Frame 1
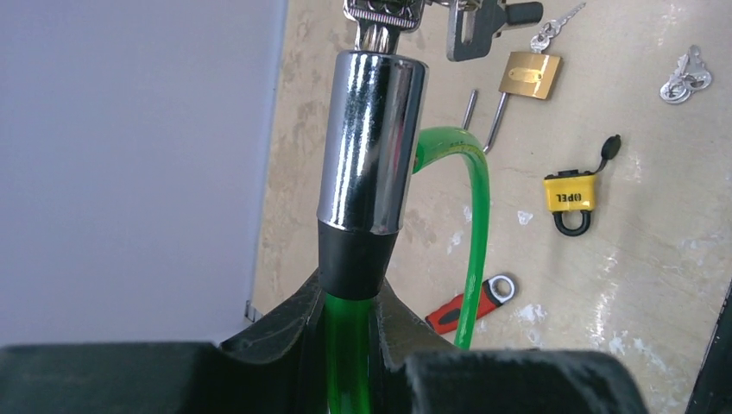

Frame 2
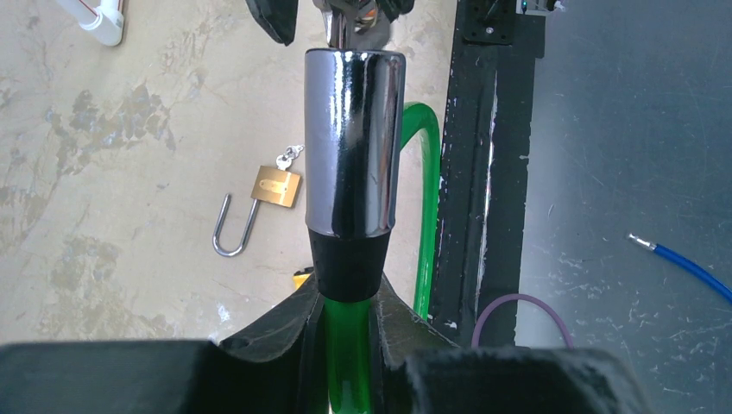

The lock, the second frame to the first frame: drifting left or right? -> right
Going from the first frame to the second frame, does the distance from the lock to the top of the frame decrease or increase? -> increase
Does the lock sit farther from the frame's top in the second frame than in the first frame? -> yes
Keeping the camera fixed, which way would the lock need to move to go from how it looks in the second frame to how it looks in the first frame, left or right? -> right
